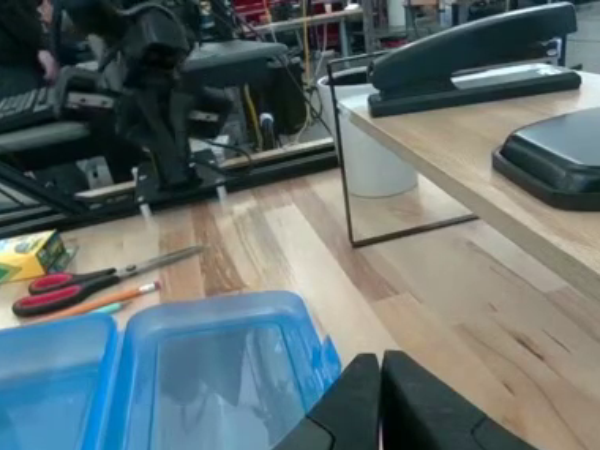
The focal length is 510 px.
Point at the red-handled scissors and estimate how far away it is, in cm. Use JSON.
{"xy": [60, 289], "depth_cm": 53.0}
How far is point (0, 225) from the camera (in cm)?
69.7
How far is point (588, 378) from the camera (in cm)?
31.8
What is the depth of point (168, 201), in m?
0.708
